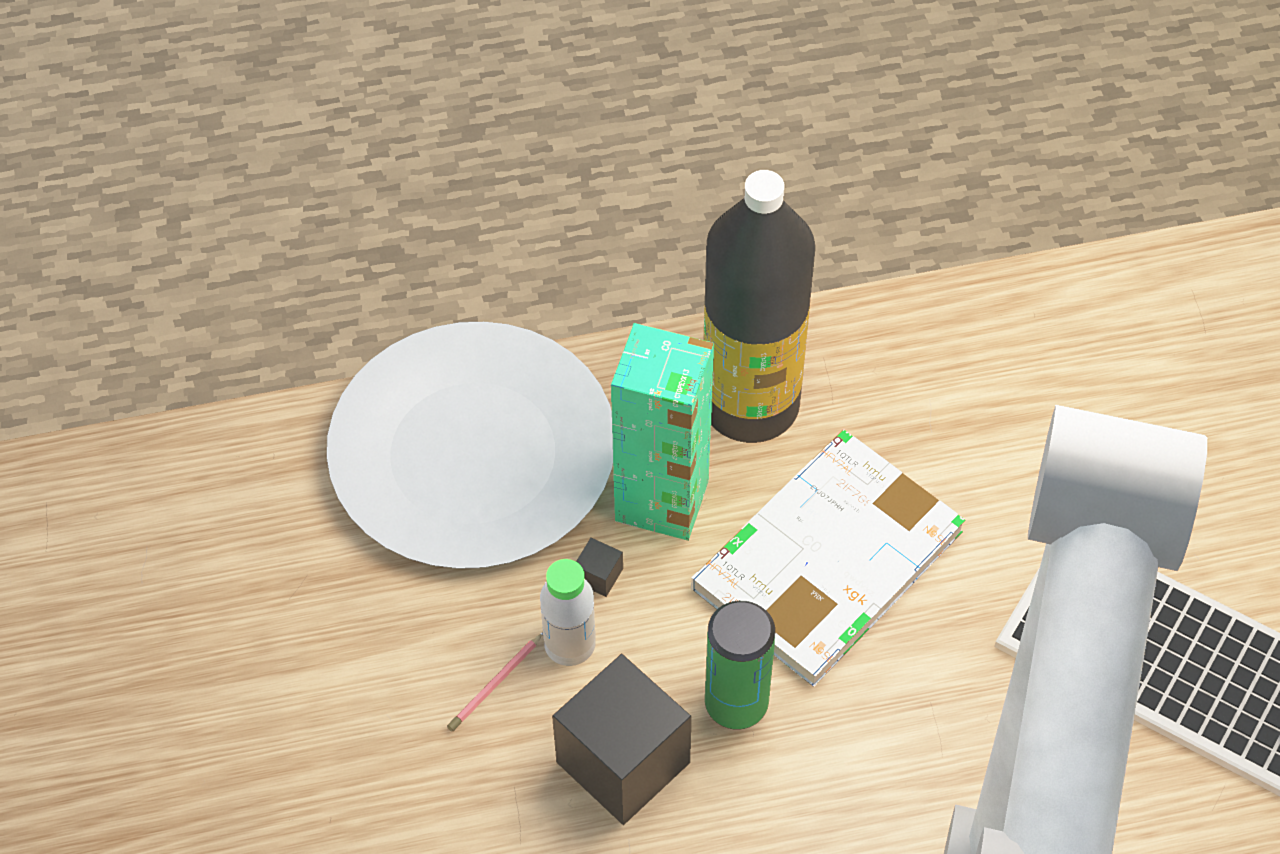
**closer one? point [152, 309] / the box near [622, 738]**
the box near [622, 738]

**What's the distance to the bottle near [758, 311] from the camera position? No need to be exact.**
1.9 m

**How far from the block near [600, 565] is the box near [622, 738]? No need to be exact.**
0.2 m

